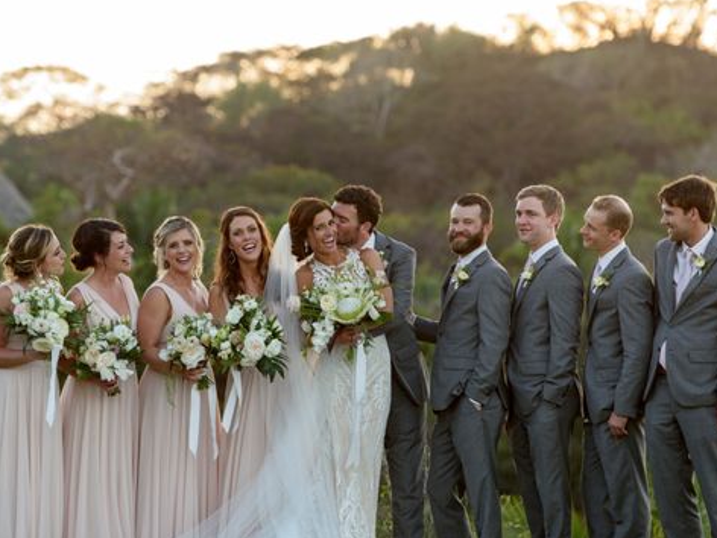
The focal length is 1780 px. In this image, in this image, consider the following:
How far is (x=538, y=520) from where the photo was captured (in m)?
10.9

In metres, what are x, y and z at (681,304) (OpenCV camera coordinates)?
(1.87, 0.21, 10.33)

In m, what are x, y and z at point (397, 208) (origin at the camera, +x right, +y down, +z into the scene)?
(1.37, -2.12, 62.69)

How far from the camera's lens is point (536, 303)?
10.7 metres

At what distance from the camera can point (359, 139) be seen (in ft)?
221

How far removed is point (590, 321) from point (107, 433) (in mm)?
3019

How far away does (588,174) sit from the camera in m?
61.2

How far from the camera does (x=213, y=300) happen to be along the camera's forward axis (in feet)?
36.1

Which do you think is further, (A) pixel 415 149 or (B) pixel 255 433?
(A) pixel 415 149

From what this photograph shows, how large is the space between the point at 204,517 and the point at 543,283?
2.51 m

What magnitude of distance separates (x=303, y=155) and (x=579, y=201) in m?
12.0

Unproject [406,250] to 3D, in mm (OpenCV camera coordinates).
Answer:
(299, -119, 11130)

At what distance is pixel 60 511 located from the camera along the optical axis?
35.0 ft

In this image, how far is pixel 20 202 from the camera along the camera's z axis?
51.5 meters

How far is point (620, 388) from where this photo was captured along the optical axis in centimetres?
1039

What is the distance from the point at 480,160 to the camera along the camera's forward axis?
65.1 meters

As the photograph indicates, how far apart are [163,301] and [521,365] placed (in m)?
2.23

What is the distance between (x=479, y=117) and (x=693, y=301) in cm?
5655

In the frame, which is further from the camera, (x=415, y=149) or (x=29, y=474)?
(x=415, y=149)

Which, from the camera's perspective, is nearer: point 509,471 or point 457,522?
point 457,522

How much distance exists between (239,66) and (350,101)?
5234mm

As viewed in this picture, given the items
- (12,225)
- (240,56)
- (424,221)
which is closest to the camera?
(12,225)

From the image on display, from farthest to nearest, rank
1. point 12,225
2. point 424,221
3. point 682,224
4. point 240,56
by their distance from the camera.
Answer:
point 240,56 > point 424,221 > point 12,225 > point 682,224
